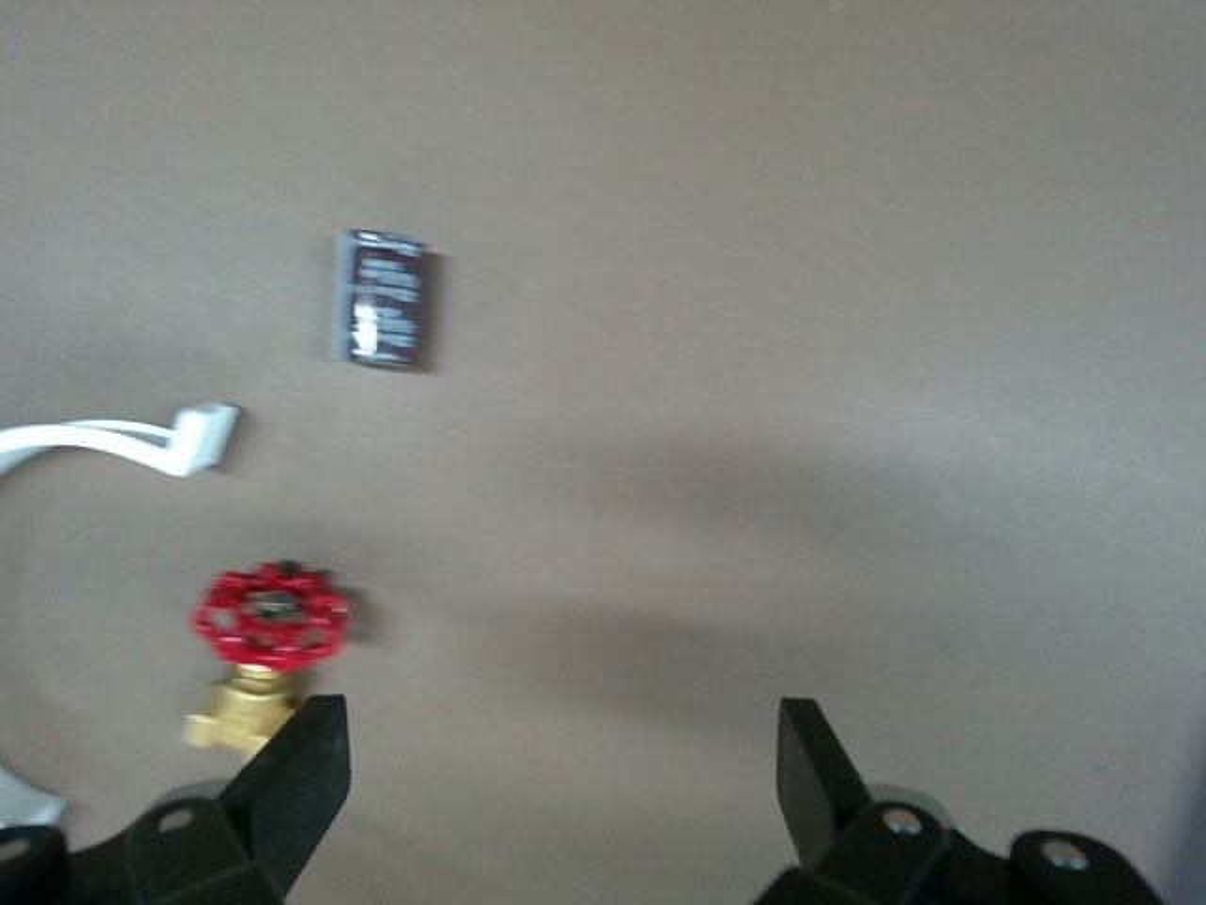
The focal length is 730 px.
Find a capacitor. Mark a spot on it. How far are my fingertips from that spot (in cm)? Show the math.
Where the fingertips would meet: pixel (563, 736), depth ≈ 16.4 cm
Capacitor: pixel (387, 298), depth ≈ 25.9 cm
Forward = object depth - fingertip depth = 25.9 - 16.4 = 9.5 cm
Right of the fingertips ≈ -6.8 cm
Down from the fingertips ≈ -12.0 cm
Distance = sqrt(forward^2 + right^2 + down^2) = sqrt(9.5^2 + (-6.8)^2 + (-12.0)^2) = 16.7 cm
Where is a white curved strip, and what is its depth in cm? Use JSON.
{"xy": [114, 442], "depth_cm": 25.9}
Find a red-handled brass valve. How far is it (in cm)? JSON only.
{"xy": [270, 617], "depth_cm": 25.6}
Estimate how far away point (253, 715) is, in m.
0.270
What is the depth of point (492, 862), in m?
0.304
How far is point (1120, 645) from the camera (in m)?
0.312
